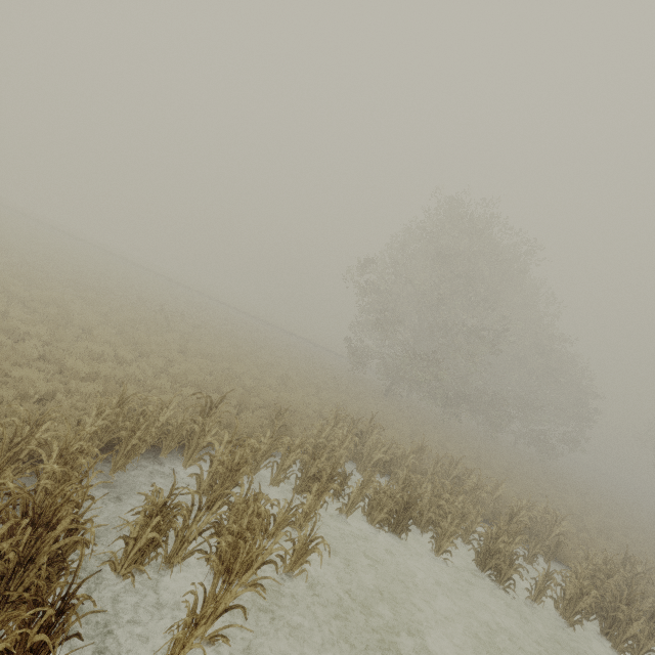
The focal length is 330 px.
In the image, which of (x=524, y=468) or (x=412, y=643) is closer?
(x=412, y=643)

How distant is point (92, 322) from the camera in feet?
41.5

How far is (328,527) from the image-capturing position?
8.83m

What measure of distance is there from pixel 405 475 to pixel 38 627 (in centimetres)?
901

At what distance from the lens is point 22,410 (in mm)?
5195

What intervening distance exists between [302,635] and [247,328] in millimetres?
25745

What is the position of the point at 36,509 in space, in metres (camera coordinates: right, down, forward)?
(-3.21, 2.00, 3.61)

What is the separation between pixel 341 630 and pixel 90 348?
10.4 metres

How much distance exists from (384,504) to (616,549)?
52.7ft

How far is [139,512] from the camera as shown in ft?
15.3

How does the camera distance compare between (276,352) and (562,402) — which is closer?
(276,352)

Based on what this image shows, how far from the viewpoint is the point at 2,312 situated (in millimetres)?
10516

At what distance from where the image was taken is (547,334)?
2944 centimetres

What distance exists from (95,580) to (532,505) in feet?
47.3

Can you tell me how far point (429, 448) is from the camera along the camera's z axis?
13.6 m

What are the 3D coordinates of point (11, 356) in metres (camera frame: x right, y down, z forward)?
(-8.03, 0.74, 8.33)

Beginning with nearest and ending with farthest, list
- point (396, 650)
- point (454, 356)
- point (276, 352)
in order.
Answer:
1. point (396, 650)
2. point (454, 356)
3. point (276, 352)

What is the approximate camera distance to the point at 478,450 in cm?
2428

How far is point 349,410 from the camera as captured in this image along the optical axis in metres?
17.7

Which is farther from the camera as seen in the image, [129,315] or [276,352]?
[276,352]

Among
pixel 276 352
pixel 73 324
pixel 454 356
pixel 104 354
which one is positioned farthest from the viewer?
pixel 276 352
